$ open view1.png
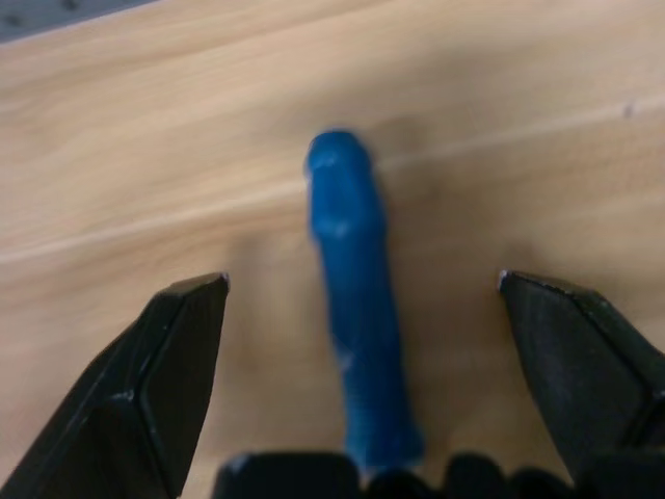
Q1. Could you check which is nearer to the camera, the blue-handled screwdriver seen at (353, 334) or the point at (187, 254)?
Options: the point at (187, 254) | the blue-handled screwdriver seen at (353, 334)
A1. the blue-handled screwdriver seen at (353, 334)

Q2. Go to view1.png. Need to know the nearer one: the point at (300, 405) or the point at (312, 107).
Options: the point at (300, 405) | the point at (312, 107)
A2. the point at (300, 405)

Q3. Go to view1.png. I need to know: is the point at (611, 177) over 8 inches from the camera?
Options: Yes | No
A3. No

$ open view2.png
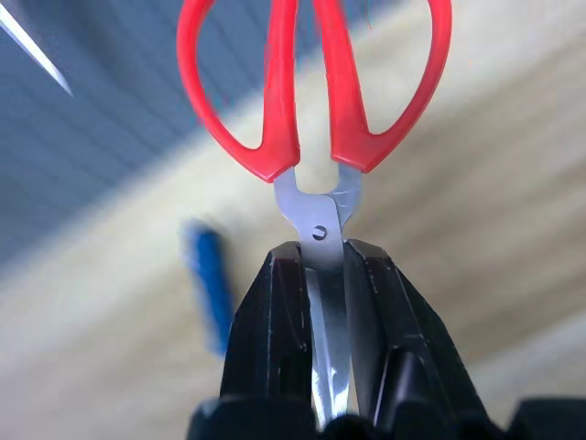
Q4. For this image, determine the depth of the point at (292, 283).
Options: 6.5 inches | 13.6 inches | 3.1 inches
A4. 3.1 inches

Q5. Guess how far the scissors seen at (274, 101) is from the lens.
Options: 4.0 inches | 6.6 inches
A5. 4.0 inches

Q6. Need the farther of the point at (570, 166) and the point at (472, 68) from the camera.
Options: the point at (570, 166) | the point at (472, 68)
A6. the point at (472, 68)

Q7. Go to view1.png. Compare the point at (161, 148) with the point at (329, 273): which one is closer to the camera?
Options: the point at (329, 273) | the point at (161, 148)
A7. the point at (329, 273)

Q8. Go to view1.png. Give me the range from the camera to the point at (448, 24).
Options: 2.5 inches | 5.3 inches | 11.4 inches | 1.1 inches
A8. 5.3 inches

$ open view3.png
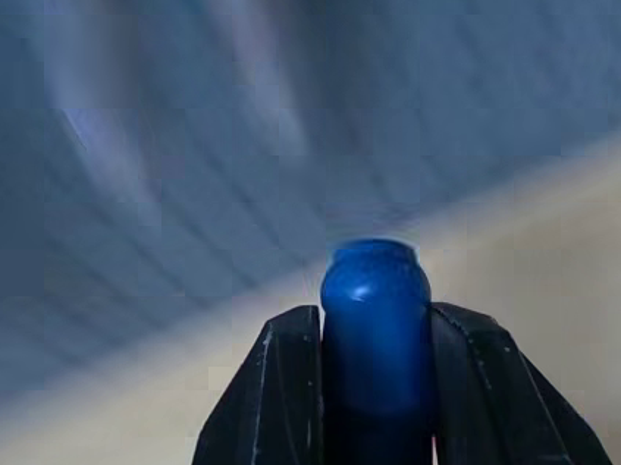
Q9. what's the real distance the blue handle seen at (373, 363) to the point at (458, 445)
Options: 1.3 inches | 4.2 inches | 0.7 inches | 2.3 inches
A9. 0.7 inches

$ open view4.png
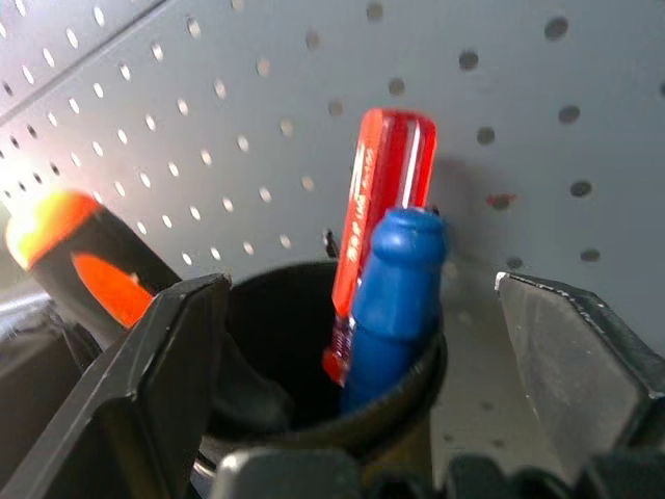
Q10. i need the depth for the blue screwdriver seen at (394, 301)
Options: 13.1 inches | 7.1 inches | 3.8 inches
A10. 3.8 inches

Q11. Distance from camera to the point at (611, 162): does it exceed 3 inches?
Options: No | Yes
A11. Yes

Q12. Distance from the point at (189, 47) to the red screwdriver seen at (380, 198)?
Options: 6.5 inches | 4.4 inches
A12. 4.4 inches

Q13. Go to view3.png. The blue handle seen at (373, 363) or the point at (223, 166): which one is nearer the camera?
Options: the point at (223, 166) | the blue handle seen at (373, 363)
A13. the blue handle seen at (373, 363)

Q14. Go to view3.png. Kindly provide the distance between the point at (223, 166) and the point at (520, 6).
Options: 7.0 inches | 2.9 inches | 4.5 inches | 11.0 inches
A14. 4.5 inches

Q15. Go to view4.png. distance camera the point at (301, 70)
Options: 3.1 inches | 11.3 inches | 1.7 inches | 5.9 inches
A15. 5.9 inches

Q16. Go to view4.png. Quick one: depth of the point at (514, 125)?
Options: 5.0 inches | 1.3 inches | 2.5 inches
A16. 5.0 inches

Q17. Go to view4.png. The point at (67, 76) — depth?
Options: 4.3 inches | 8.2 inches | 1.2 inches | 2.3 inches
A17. 8.2 inches

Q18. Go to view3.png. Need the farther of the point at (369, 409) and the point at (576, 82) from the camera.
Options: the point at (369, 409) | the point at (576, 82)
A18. the point at (576, 82)

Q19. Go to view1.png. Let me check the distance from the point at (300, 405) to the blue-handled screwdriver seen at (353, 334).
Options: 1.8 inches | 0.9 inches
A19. 0.9 inches

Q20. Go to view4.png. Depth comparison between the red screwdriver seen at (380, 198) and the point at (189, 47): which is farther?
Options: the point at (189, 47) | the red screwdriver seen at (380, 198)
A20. the point at (189, 47)

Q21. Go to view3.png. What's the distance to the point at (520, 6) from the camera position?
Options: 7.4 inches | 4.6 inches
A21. 7.4 inches

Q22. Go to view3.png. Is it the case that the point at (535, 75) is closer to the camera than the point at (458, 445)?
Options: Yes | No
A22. No

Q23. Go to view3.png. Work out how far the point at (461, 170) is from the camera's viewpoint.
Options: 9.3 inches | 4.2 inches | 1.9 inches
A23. 9.3 inches

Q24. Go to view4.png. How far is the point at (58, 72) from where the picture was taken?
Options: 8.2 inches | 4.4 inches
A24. 8.2 inches

